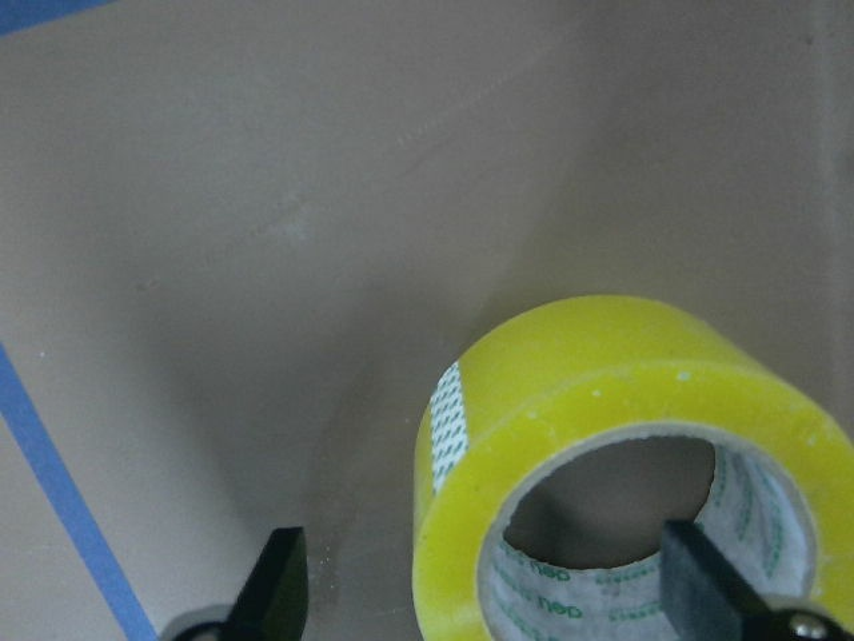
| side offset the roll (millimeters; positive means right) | 18 |
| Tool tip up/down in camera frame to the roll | up |
